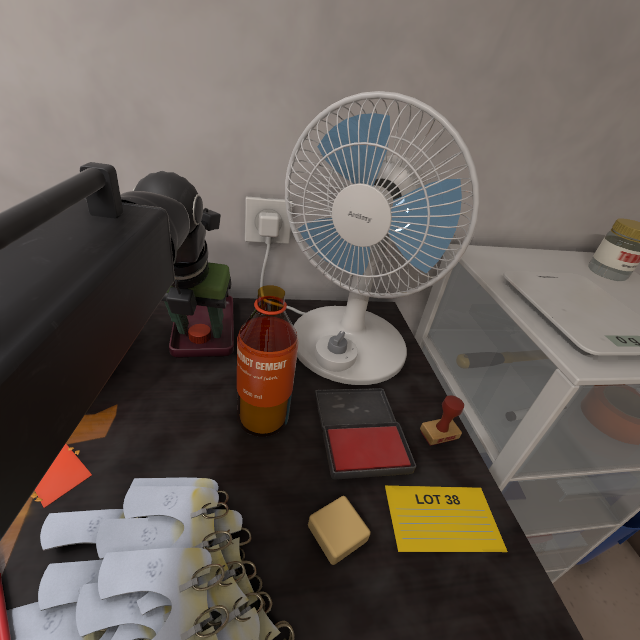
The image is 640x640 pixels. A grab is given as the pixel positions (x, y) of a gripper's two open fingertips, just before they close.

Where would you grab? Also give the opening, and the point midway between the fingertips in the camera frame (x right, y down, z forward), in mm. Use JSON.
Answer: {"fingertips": [[310, 550], [363, 514]], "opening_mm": 74, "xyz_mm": [20, 232, 418]}

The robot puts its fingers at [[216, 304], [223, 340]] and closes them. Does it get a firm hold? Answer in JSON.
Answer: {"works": false, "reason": "misses"}

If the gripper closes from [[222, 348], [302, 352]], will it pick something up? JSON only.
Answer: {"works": false, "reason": "misses"}

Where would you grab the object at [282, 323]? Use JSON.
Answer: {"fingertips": [[233, 314], [304, 322]]}

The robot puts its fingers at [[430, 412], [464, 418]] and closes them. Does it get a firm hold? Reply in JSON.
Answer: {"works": true}

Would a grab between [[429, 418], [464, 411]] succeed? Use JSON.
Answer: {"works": true}

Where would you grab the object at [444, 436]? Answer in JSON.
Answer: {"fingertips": [[432, 416], [463, 415]]}

